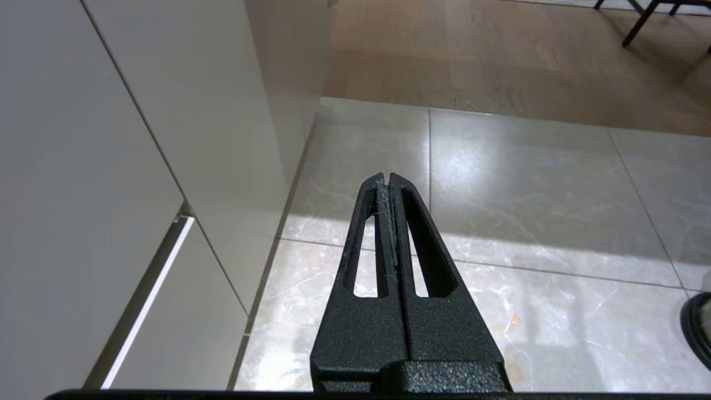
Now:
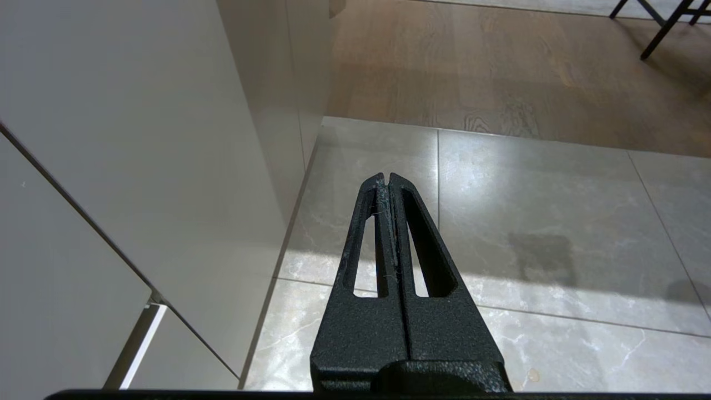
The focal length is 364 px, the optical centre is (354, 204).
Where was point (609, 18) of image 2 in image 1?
[593, 8]
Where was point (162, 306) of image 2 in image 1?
[190, 219]
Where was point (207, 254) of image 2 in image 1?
[224, 185]
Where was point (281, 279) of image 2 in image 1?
[283, 239]
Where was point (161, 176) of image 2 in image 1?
[193, 102]
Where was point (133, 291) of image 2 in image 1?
[171, 193]
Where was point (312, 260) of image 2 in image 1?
[312, 223]
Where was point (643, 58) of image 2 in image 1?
[624, 45]
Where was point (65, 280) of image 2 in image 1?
[127, 161]
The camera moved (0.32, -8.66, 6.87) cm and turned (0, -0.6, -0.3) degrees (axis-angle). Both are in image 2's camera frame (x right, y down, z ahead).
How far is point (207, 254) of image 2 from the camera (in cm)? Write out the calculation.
Same point in image 1: (224, 185)
Lens distortion: small
With the camera's turn undone = (224, 185) rotated by (0, 0.6, 0.3) degrees = (228, 184)
Parallax in y = 184 - 254 = -70 px
Pixels from centre = 184 - 204 = -20 px
Depth = (focal length · move down - pixels from centre · move ahead) / parallax = (364 · (-8.66) - (-20) · 6.87) / (-70) = (-3152.24 - (-137.4)) / (-70) = -3014.84 / (-70) = 43.1 cm
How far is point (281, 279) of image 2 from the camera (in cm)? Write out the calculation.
Same point in image 1: (283, 239)
Lens distortion: small
With the camera's turn undone = (283, 239) rotated by (0, 0.6, 0.3) degrees = (287, 239)
Parallax in y = 239 - 279 = -40 px
Pixels from centre = 239 - 204 = 35 px
Depth = (focal length · move down - pixels from centre · move ahead) / parallax = (364 · (-8.66) - 35 · 6.87) / (-40) = (-3152.24 - 240.45) / (-40) = -3392.69 / (-40) = 84.8 cm
